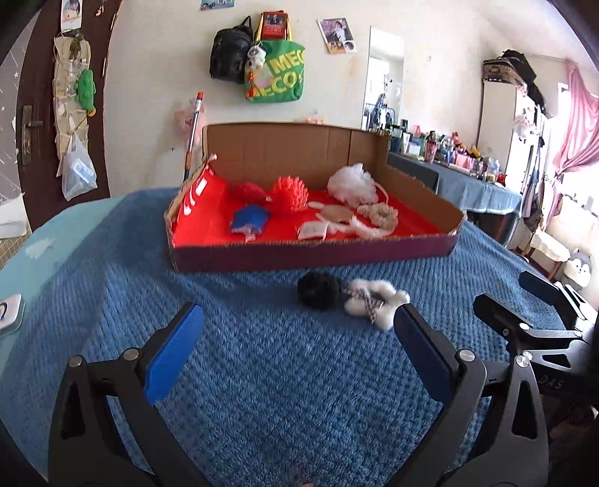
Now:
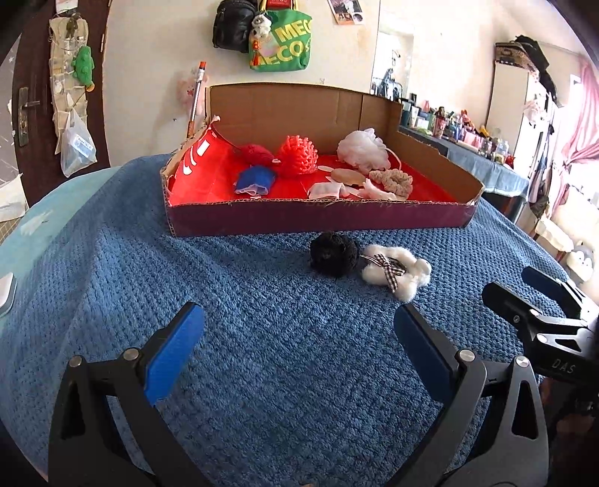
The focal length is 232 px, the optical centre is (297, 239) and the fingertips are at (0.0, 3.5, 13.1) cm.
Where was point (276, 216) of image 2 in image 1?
[269, 255]
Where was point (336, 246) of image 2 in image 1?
[320, 285]
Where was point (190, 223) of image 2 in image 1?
[191, 262]
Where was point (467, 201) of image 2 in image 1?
[448, 231]
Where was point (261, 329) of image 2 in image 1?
[255, 355]
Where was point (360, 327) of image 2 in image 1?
[341, 354]
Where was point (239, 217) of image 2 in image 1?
[235, 256]
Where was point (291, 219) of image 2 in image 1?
[282, 258]
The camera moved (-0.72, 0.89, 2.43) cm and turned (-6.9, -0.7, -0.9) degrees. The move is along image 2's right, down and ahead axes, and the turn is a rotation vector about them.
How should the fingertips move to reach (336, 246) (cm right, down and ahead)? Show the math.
In image 1: (320, 285)
Lens distortion: small
Without the rotation = (320, 285) rotated by (6.9, 0.7, 0.9) degrees = (322, 257)
Parallax in x = 322 − 336 = -14 px
Pixels from centre = 322 − 297 = 25 px
Depth = (focal length × move right − pixels from centre × move ahead) / parallax = (232 × (-0.72) − 25 × 2.43) / (-14) = (-167.04 − 60.75) / (-14) = -227.79 / (-14) = 16.3 cm
Right of the camera = (x − centre x) × depth / focal length = (336 − 297) × 16.3 / 232 = 2.7 cm
Down from the camera = (y − centre y) × depth / focal length = (246 − 239) × 16.3 / 232 = 0.5 cm
Offset = (right, down, depth) − fingertips = (2.7, 0.5, 16.3) − (0.0, 3.5, 13.1) = (2.7, -3.0, 3.2) cm
Would closing now pinch that exact spot? no
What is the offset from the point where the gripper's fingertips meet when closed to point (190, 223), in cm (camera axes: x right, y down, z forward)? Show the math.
In image 1: (191, 262)
Lens distortion: small
Without the rotation = (191, 262) rotated by (6.9, 0.7, 0.9) degrees = (195, 232)
Parallax in y = 232 − 223 = 9 px, too small to triangulate
Depth by eye ≈ 18.2 cm
Right of the camera ≈ -9.1 cm
Down from the camera ≈ -1.3 cm
Offset = (right, down, depth) − fingertips = (-9.1, -1.3, 18.2) − (0.0, 3.5, 13.1) = (-9.1, -4.8, 5.1) cm
Would closing now pinch that exact spot? no
